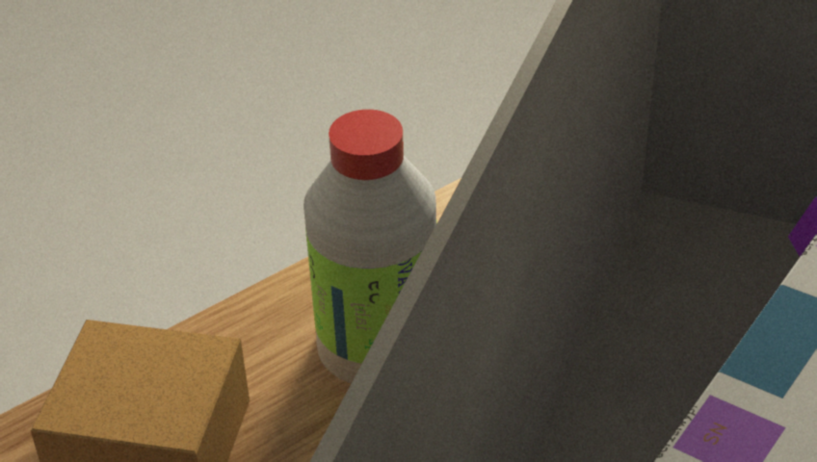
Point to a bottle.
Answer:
(362, 234)

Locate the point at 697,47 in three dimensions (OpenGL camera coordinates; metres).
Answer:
(0.133, 0.084, -0.678)

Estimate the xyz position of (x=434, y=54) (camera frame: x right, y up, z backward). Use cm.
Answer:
(3.4, 22.8, -190.2)

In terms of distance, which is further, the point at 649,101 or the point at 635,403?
the point at 649,101

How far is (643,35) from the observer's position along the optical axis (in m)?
0.639

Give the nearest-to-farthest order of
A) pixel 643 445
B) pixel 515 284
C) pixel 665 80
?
pixel 515 284 < pixel 643 445 < pixel 665 80

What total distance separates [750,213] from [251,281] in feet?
3.058

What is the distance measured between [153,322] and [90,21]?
593 mm

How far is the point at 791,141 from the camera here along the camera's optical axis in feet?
2.271

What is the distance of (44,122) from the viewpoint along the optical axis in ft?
5.956

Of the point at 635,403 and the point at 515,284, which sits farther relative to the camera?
the point at 635,403

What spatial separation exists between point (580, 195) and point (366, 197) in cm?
8.6

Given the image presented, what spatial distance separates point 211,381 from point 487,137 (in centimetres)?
22.0

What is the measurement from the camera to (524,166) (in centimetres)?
47.0

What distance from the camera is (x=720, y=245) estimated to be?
2.337ft

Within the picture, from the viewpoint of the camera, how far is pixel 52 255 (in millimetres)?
1634

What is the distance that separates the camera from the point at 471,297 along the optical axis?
43.9 centimetres

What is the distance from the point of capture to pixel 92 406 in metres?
0.595
